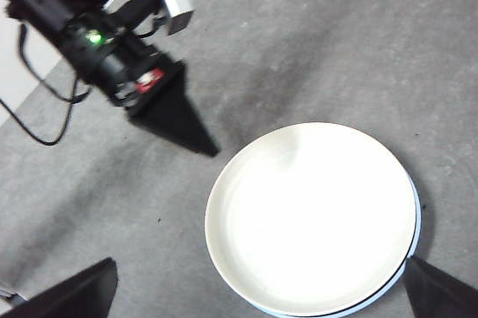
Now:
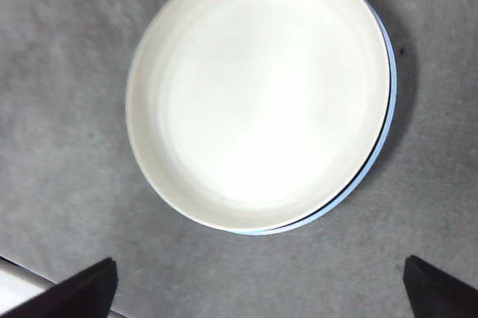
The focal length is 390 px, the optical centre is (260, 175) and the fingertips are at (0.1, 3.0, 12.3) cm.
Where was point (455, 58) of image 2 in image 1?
[464, 219]
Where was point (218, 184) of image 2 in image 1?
[263, 276]
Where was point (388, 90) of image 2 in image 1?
[414, 226]
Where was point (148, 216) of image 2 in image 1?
[193, 294]
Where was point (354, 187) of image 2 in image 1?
[378, 297]
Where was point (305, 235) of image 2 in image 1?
out of view
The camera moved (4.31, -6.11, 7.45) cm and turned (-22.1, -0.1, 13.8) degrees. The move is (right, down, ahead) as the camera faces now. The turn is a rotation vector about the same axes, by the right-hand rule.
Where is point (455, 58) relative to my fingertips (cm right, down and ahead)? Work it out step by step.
In image 1: (464, 219)
Lens distortion: small
Corrected for the turn = (464, 219) rotated by (22.1, 0.1, -13.8) degrees = (463, 13)
Shift in y = 13 − 58 = -45 px
Pixels from centre = 13 − 175 = -162 px
Depth = (focal length × move down − pixels from centre × move ahead) ÷ shift = (390 × (-6.11) − (-162) × 7.45) ÷ (-45) = (-2382.9 − (-1206.9)) ÷ (-45) = -1176 ÷ (-45) = 26.1 cm
Right of the camera = (x − centre x) × depth ÷ focal length = (455 − 260) × 26.1 ÷ 390 = 13.1 cm
Down from the camera = (y − centre y) × depth ÷ focal length = (58 − 175) × 26.1 ÷ 390 = -7.8 cm
Offset = (right, down, depth) − fingertips = (13.1, -7.8, 26.1) − (0.1, 3.0, 12.3) = (13.0, -10.8, 13.8) cm
Between the fingers? no
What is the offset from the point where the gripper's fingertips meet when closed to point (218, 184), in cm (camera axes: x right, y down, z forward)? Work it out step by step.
In image 1: (263, 276)
Lens distortion: small
Corrected for the turn = (263, 276) rotated by (22.1, 0.1, -13.8) degrees = (269, 121)
Shift in y = 121 − 184 = -63 px
Pixels from centre = 121 − 175 = -54 px
Depth = (focal length × move down − pixels from centre × move ahead) ÷ shift = (390 × (-6.11) − (-54) × 7.45) ÷ (-63) = (-2382.9 − (-402.3)) ÷ (-63) = -1980.6 ÷ (-63) = 31.4 cm
Right of the camera = (x − centre x) × depth ÷ focal length = (218 − 260) × 31.4 ÷ 390 = -3.4 cm
Down from the camera = (y − centre y) × depth ÷ focal length = (184 − 175) × 31.4 ÷ 390 = 0.7 cm
Offset = (right, down, depth) − fingertips = (-3.4, 0.7, 31.4) − (0.1, 3.0, 12.3) = (-3.5, -2.3, 19.1) cm
Between the fingers? no
